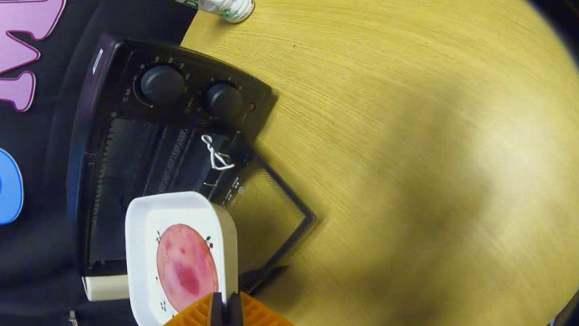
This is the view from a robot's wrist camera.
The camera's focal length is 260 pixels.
Q: Compute the norm of the vector from the point at (418, 240) to the light wooden table @ (415, 131). (Unit: centimeters) Tell me briefly.
A: roughly 10.1 cm
Q: Of the two, the point at (19, 257) and the light wooden table @ (415, 131), which is closest to the camera? Tell me briefly.
A: Going with the light wooden table @ (415, 131).
Q: what depth is the point at (297, 318) at
(Unit: centimeters) Tell me briefly.
A: Somewhere near 25.2 cm.
Q: Which is nearest the camera out of the point at (33, 307) and the point at (425, 214)? Tell me briefly.
A: The point at (425, 214) is closer.
Q: Report the depth value at the point at (370, 272). (Unit: centimeters) Tell me briefly.
A: Estimated at 21.4 cm.
Q: Quick one: depth of the point at (418, 240), in centimeters? Tell me briefly.
A: I'd estimate 19.2 cm.
Q: How far from the camera would you say the point at (149, 93) is, in centimeters? Tell me briefly.
A: The depth is 18.6 cm.
